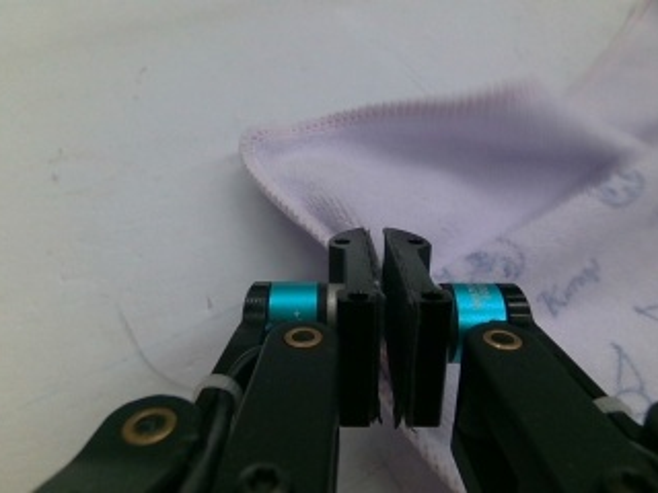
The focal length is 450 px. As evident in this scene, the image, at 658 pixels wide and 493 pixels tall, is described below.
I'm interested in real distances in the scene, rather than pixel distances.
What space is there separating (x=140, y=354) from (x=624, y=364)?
0.129 m

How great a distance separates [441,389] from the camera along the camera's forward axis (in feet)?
0.262

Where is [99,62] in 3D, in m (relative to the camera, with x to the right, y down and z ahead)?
(-0.095, -0.076, 0.183)

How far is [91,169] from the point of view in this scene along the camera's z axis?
0.153m

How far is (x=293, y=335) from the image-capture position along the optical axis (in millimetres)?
73

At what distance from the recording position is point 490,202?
15.9 centimetres

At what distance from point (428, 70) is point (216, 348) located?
0.158 m

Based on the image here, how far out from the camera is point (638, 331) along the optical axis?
126 millimetres

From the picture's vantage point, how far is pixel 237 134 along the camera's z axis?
0.556 feet

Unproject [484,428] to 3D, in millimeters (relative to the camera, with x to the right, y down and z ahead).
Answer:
(24, 28, 69)

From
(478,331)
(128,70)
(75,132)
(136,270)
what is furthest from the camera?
(128,70)

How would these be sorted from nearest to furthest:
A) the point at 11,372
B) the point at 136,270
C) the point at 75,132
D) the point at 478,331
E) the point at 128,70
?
1. the point at 478,331
2. the point at 11,372
3. the point at 136,270
4. the point at 75,132
5. the point at 128,70

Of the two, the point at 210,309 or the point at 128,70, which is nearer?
the point at 210,309

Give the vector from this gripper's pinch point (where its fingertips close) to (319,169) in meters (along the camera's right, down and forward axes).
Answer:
(-0.013, -0.033, 0.034)

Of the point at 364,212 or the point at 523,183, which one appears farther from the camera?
the point at 523,183

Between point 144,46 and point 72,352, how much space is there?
0.450 ft

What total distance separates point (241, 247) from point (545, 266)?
9.5 cm

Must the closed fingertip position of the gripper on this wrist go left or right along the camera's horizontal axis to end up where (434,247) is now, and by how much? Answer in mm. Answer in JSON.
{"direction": "right", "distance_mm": 22}

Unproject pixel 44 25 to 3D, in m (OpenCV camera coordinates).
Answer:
(-0.123, -0.096, 0.192)

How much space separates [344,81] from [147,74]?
82 mm

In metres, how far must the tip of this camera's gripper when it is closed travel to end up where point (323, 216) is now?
0.027

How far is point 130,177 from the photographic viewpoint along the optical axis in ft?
0.501

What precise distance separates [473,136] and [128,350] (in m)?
0.136

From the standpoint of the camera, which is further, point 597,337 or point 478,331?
point 597,337

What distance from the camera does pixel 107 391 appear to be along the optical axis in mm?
114

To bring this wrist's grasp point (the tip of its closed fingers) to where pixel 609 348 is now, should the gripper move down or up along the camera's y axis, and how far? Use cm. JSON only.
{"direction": "down", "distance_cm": 2.0}

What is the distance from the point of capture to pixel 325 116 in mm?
165
